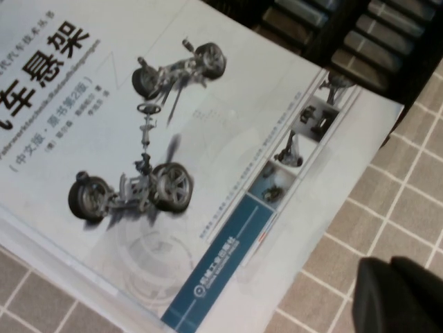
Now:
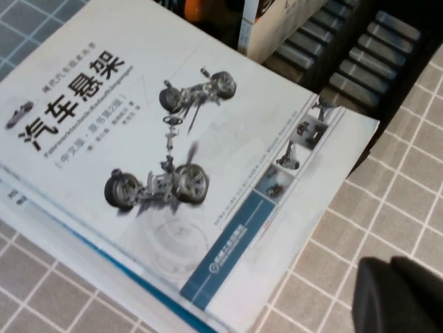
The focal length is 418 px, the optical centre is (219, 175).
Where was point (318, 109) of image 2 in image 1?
[327, 89]
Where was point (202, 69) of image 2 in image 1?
[184, 41]
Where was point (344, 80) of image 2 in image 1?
[361, 39]
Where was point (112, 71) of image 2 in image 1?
[74, 47]
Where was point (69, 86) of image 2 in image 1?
[24, 68]
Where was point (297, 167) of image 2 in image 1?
[300, 164]
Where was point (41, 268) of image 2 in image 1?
[19, 270]
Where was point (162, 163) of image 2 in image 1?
[137, 163]
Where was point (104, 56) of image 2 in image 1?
[64, 28]
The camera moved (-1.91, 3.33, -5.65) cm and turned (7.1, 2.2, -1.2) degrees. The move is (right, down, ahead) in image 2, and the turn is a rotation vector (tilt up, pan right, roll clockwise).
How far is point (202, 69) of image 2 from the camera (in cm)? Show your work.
Same point in image 1: (184, 41)
Lens distortion: small
Without the rotation = (184, 41) rotated by (-7.1, -2.2, 1.2) degrees = (171, 95)
Disparity in x = 171 - 202 = -31 px
Pixels from centre = 171 - 219 = -48 px
Depth = (focal length * move right - pixels from centre * move ahead) / disparity = (418 * (-1.91) - (-48) * (-5.65)) / (-31) = (-798.38 - 271.2) / (-31) = -1069.58 / (-31) = 34.5 cm
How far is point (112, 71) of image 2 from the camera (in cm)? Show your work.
Same point in image 1: (74, 47)
Lens distortion: small
Without the rotation = (74, 47) rotated by (-7.1, -2.2, 1.2) degrees = (63, 97)
Disparity in x = 63 - 112 = -49 px
Pixels from centre = 63 - 219 = -156 px
Depth = (focal length * move right - pixels from centre * move ahead) / disparity = (418 * (-1.91) - (-156) * (-5.65)) / (-49) = (-798.38 - 881.4) / (-49) = -1679.78 / (-49) = 34.3 cm
